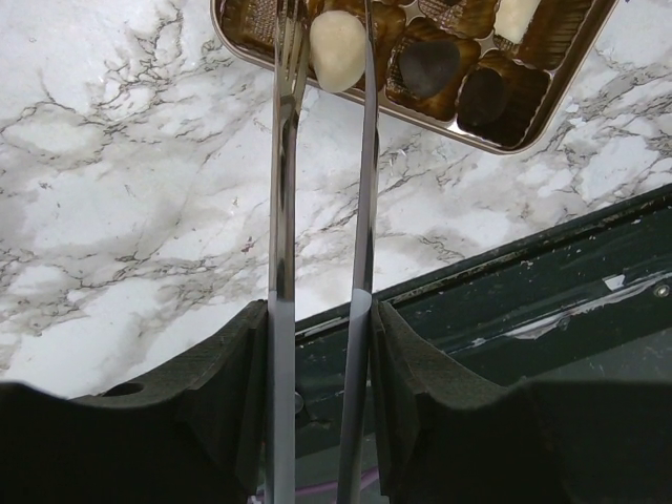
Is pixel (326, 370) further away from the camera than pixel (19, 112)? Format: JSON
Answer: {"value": true}
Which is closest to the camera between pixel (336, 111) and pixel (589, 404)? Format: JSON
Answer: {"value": "pixel (589, 404)"}
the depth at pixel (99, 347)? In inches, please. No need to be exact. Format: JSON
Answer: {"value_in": 13}
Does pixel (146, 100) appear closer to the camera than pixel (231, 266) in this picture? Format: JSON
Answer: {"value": true}
